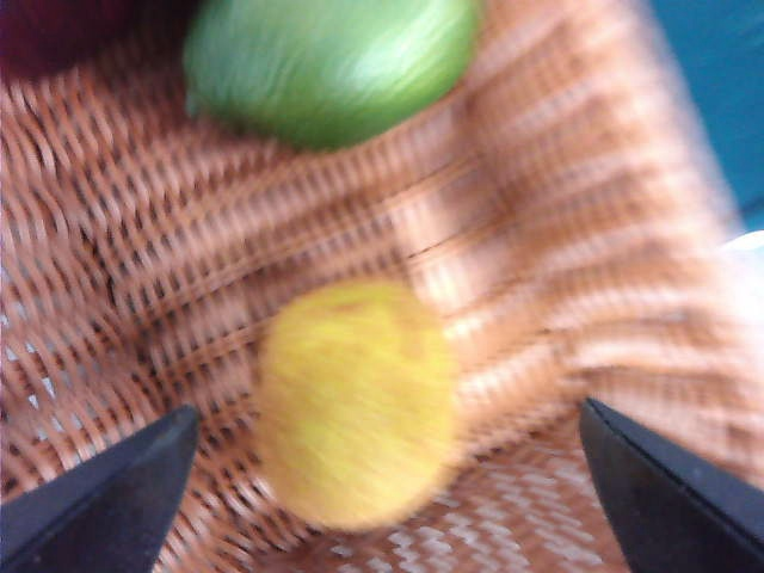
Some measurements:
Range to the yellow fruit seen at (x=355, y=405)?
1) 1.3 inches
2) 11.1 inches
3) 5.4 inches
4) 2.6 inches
3) 5.4 inches
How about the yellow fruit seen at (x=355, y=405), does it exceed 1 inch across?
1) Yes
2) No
1) Yes
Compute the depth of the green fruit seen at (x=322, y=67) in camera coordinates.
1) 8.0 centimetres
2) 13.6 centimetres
2) 13.6 centimetres
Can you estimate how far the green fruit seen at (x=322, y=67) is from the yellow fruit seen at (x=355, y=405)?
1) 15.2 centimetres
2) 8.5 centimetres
2) 8.5 centimetres
